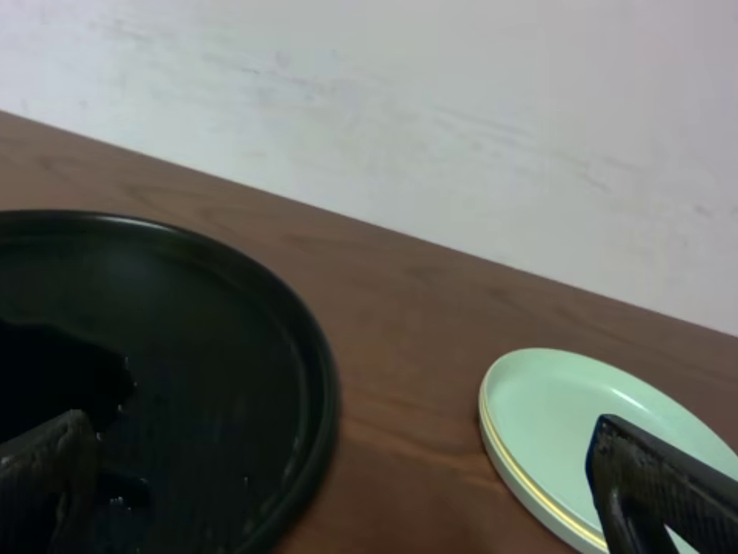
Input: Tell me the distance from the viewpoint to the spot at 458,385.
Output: 39.7 cm.
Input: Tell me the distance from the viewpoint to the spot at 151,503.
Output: 24.6 cm.
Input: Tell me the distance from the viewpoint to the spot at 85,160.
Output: 57.4 cm.
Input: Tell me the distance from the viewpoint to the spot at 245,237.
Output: 51.1 cm.
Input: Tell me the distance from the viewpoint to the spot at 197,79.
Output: 57.1 cm.
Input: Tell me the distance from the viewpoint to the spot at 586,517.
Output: 31.1 cm.
